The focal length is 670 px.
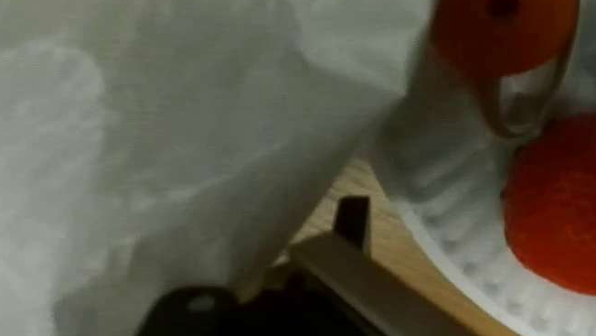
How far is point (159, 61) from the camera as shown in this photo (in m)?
0.110

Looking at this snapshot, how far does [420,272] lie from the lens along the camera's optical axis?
203 mm

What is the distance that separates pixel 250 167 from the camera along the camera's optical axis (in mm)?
110

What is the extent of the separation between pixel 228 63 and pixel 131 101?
0.052 ft

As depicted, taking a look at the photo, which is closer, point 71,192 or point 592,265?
point 71,192

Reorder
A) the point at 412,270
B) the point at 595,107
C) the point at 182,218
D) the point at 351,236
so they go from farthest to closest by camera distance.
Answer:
the point at 412,270
the point at 595,107
the point at 351,236
the point at 182,218

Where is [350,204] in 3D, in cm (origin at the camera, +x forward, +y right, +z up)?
(15.0, 1.2, -0.8)

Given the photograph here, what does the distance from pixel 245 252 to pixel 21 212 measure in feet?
0.115

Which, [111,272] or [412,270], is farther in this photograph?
[412,270]

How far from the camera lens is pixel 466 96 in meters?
0.174

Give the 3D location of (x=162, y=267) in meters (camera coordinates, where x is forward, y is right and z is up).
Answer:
(0.113, -0.021, -0.016)

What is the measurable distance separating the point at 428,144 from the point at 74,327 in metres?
0.098

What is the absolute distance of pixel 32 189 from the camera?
11.4 cm

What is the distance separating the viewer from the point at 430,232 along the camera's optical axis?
17.9cm

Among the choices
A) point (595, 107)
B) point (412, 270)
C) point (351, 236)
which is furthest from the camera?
point (412, 270)

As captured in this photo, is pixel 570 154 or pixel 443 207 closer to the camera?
pixel 570 154

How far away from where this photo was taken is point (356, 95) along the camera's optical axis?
11.0 cm

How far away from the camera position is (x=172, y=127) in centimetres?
11.0

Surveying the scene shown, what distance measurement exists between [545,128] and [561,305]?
0.053 meters

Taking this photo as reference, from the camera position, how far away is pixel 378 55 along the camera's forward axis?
0.352 feet

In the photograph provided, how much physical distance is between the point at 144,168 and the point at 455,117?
3.69 inches

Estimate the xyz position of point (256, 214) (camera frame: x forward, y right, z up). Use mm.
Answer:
(114, -6, -8)
